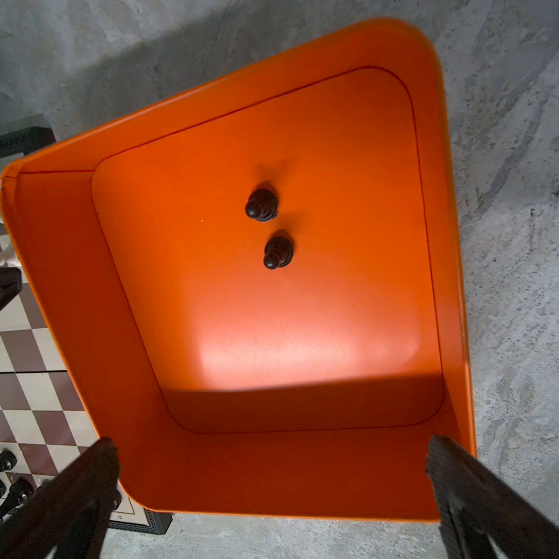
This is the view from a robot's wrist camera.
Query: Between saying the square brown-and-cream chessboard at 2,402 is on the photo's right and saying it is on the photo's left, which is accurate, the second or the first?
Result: the second
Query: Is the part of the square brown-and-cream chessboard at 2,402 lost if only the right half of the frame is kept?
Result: yes
